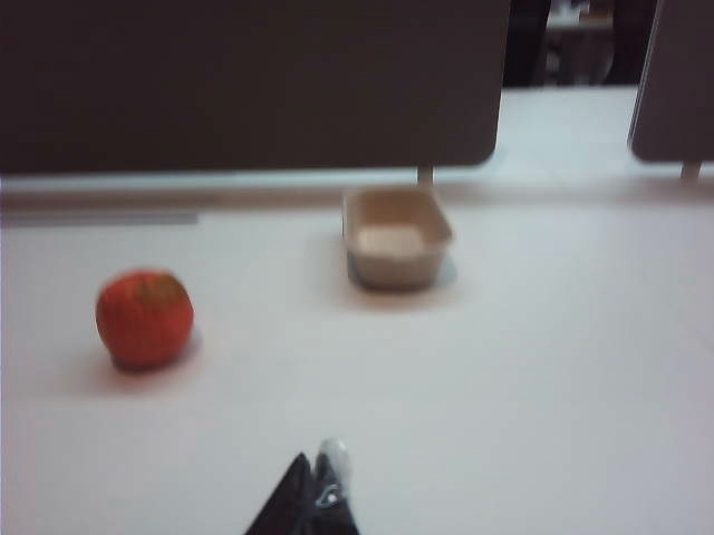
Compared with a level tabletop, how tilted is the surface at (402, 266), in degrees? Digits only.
75
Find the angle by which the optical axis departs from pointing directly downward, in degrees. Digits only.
61
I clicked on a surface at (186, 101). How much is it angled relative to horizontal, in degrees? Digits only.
86
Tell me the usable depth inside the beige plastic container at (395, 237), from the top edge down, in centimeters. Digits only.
4.7
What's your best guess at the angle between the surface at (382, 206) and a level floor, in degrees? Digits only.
72
